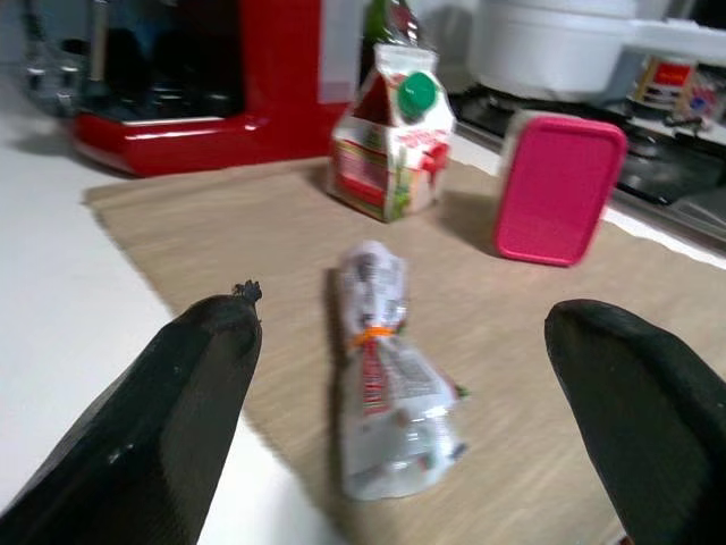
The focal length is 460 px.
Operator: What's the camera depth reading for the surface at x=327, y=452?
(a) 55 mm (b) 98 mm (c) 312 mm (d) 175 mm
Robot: (d) 175 mm
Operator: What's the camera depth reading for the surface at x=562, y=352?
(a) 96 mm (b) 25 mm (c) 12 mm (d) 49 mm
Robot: (a) 96 mm
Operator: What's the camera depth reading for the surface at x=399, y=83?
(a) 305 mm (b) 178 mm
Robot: (a) 305 mm
